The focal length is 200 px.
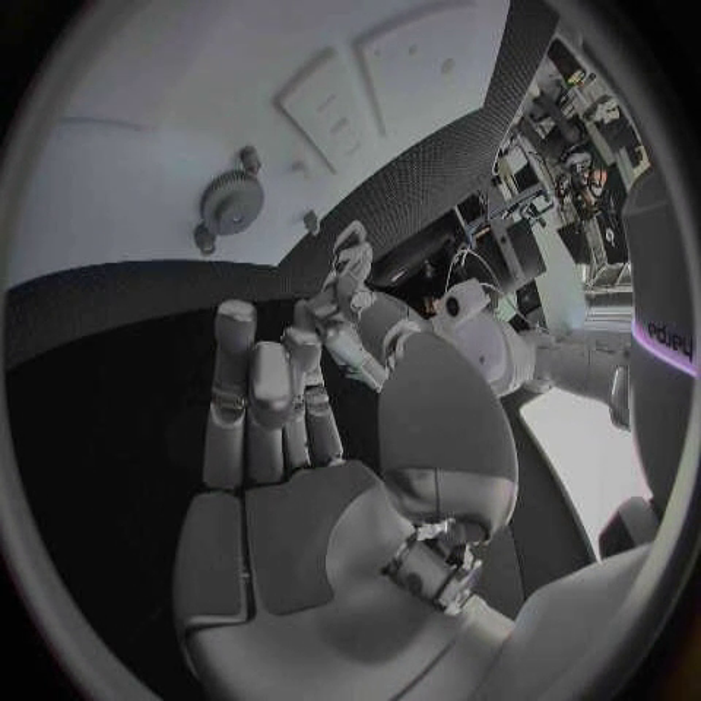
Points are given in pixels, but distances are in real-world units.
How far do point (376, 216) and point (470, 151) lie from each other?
22.7 cm

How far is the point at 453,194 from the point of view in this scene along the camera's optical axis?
44.8cm

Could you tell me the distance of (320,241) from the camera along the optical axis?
0.347 meters

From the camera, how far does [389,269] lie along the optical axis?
1579 mm

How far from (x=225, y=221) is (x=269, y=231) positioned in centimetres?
9.5

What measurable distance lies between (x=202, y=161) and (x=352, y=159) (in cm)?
15.8

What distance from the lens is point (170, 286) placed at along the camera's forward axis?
0.179 meters

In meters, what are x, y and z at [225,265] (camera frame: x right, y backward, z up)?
(-0.162, -0.230, 0.092)

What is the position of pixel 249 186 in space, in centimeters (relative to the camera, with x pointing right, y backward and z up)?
(-8.2, -13.4, 11.2)

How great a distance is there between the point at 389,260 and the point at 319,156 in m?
1.516

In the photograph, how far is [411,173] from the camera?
27.2 cm

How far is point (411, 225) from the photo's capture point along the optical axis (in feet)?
1.753

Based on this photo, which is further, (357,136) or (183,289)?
(183,289)

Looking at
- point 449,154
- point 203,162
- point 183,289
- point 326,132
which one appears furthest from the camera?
point 449,154

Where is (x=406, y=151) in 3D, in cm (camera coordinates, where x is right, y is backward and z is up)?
(8.5, -21.3, 22.1)

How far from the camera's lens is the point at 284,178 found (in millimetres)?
165

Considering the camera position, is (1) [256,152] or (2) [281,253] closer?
(1) [256,152]

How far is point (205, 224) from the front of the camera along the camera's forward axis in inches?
5.46

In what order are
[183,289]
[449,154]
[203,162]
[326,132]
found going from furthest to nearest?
[449,154] > [183,289] > [326,132] > [203,162]

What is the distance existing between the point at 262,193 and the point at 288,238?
0.401 ft

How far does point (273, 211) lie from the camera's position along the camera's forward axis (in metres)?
0.200

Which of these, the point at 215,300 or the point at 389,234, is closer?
the point at 215,300

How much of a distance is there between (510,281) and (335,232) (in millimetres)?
1261
